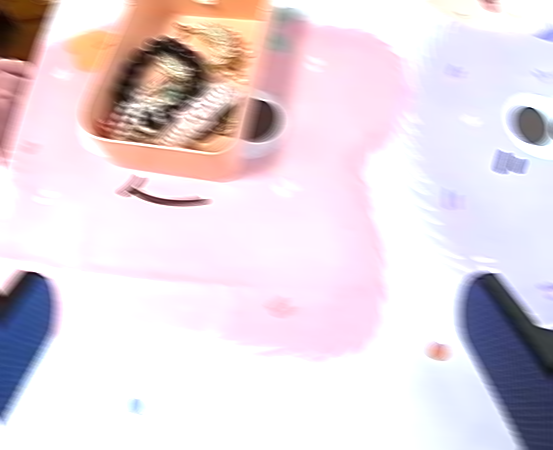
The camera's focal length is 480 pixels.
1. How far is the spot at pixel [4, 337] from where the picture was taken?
Depth: 85mm.
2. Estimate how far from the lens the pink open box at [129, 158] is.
Estimated at 367mm.
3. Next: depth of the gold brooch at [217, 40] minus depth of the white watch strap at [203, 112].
It's 80mm deeper.
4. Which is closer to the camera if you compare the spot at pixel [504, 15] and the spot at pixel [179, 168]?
The spot at pixel [179, 168] is nearer.
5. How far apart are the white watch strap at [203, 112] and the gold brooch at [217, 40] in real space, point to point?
approx 119mm
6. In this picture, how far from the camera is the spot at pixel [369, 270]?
The spot at pixel [369, 270] sits about 346mm away.
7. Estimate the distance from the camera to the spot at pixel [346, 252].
351mm or so.
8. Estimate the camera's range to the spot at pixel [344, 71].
That's 409mm.
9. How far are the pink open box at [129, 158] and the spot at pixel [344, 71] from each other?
They're about 201mm apart.
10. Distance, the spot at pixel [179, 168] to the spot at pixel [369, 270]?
My estimate is 163mm.
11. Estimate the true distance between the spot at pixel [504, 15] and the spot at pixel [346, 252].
It comes to 308mm.
